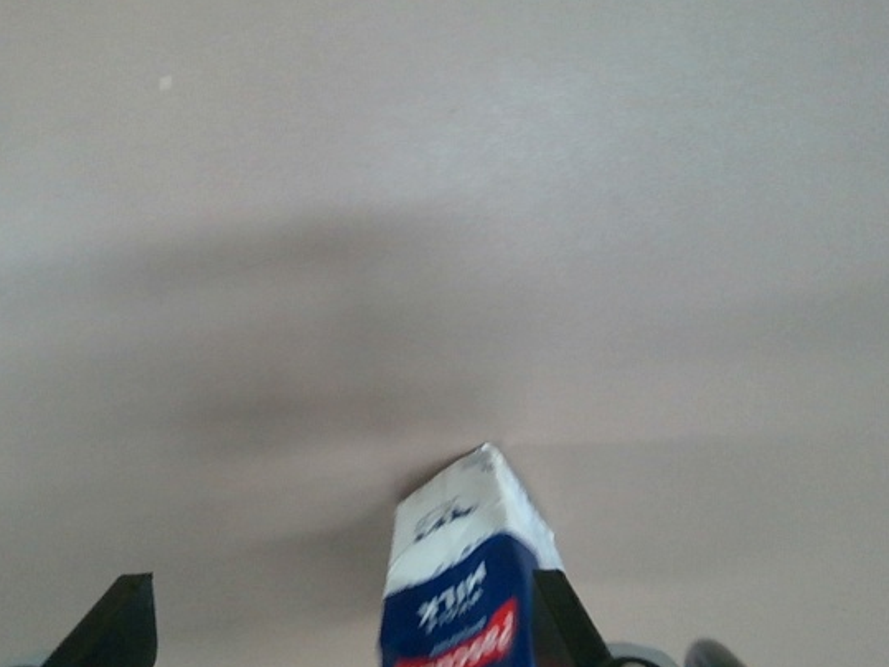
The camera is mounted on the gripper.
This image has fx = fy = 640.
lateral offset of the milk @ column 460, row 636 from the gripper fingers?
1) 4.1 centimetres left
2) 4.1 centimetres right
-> 2
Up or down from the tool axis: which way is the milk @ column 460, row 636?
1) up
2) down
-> 2
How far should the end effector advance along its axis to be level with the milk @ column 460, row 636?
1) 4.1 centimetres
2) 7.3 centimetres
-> 2
